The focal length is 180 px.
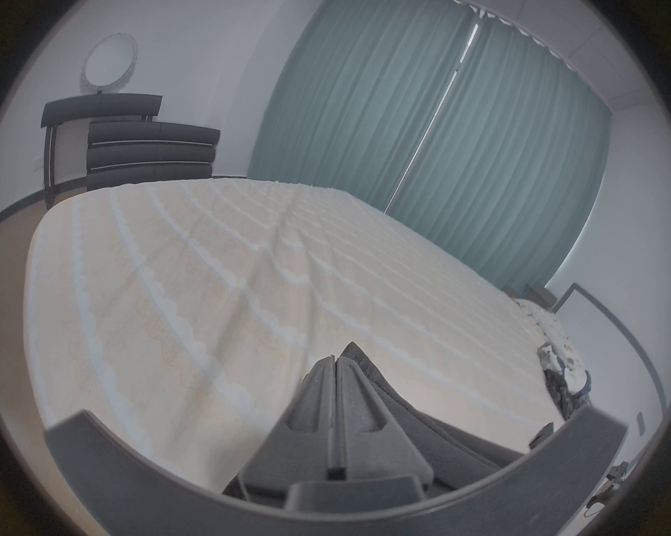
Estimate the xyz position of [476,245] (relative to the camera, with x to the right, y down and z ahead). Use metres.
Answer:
(1.206, -0.196, 1.300)

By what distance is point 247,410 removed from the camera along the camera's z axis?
0.338ft

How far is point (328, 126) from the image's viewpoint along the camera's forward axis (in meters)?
1.453

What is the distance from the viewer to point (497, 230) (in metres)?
1.192

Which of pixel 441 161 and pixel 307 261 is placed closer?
pixel 307 261

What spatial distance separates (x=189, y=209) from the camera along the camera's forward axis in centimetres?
27.3

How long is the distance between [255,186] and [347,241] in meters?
0.347

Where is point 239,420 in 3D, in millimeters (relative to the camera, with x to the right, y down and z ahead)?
(-67, 107, 95)

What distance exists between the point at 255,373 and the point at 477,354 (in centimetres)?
38.1

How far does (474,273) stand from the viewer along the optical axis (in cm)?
93.5

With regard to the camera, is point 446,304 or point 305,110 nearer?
point 446,304

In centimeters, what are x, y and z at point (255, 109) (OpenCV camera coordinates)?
(-89.3, -179.7, 152.5)

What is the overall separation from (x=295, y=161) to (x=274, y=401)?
6.725ft

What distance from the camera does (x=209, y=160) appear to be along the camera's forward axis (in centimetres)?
148.6

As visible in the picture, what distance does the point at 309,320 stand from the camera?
0.631 feet

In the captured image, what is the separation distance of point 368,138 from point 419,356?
1727mm

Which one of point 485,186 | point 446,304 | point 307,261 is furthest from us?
point 485,186

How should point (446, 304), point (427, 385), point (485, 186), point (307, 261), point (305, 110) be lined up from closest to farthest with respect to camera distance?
point (427, 385) → point (307, 261) → point (446, 304) → point (485, 186) → point (305, 110)

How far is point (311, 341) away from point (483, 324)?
0.495 meters

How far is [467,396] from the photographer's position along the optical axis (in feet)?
0.606

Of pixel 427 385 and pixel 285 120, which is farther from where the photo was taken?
pixel 285 120

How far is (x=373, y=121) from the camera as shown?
1301 millimetres

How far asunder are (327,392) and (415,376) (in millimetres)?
181
